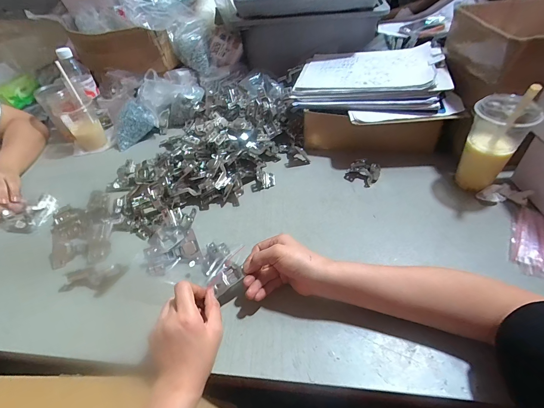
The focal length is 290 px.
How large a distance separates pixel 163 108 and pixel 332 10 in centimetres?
52.2

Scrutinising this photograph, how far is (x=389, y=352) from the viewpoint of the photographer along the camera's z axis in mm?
372

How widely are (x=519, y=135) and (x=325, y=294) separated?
0.403m

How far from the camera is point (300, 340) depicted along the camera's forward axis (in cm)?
39.3

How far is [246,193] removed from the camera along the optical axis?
0.614 meters

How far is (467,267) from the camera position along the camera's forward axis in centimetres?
46.2

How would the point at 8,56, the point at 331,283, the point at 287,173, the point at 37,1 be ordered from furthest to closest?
the point at 8,56 > the point at 37,1 > the point at 287,173 > the point at 331,283

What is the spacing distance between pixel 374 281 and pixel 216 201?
35.6 cm

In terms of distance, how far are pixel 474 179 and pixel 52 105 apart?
101.7 cm

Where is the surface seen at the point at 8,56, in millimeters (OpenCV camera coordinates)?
(-1044, -582, 1141)

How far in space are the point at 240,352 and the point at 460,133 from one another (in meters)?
0.575

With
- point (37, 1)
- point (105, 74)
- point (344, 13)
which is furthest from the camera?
point (37, 1)

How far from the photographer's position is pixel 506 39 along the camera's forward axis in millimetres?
490

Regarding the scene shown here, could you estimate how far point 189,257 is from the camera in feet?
1.606

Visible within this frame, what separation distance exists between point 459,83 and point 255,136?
46.3cm

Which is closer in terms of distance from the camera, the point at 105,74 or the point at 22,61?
the point at 105,74

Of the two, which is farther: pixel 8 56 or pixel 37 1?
pixel 8 56

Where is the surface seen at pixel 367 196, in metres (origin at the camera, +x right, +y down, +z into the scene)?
(0.194, -0.015, 0.583)

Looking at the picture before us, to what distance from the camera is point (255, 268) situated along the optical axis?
1.378ft

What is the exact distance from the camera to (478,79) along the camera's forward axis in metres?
0.558

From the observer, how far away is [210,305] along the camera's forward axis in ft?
1.291

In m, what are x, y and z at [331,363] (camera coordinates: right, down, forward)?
(0.076, 0.205, 0.370)
